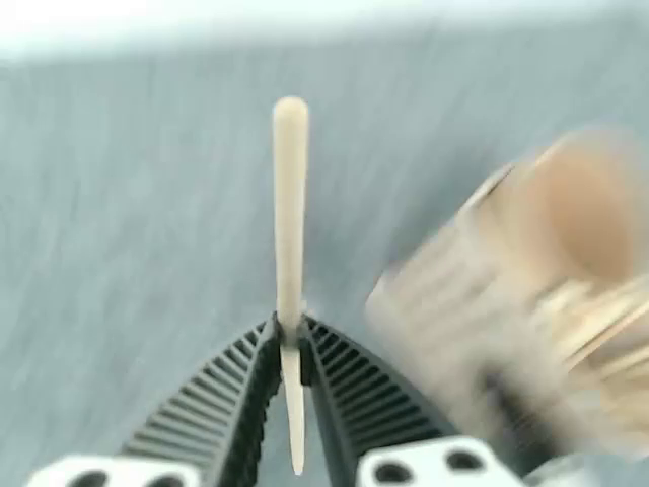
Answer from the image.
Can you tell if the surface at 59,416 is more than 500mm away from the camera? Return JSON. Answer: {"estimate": false}
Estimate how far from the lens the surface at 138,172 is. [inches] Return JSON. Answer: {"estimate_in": 11.1}
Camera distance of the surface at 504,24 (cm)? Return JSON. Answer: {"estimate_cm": 37.0}
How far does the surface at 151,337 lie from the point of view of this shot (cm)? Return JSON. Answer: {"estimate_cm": 28.0}
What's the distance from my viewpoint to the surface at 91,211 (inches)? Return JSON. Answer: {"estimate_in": 10.8}
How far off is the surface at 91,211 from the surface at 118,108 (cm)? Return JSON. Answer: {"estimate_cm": 6.5}
